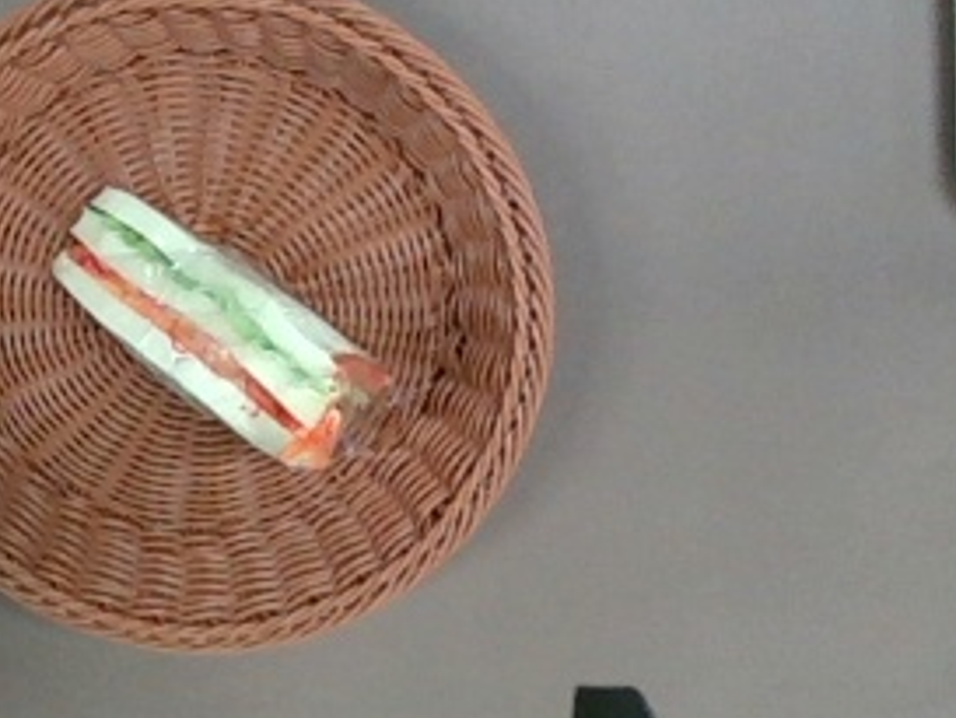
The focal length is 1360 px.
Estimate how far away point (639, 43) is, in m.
0.59
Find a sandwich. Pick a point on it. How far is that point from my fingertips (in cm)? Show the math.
Where the fingertips would meet: pixel (185, 706), depth ≈ 16.3 cm
Sandwich: pixel (218, 330), depth ≈ 51.8 cm
Ahead = object depth - fingertip depth = 51.8 - 16.3 = 35.5 cm
Right of the fingertips ≈ -1.3 cm
Down from the fingertips ≈ -3.0 cm
Total distance = sqrt(ahead^2 + right^2 + down^2) = sqrt(35.5^2 + (-1.3)^2 + (-3.0)^2) = 35.7 cm
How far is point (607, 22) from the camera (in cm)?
59.1
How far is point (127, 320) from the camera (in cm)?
53.9
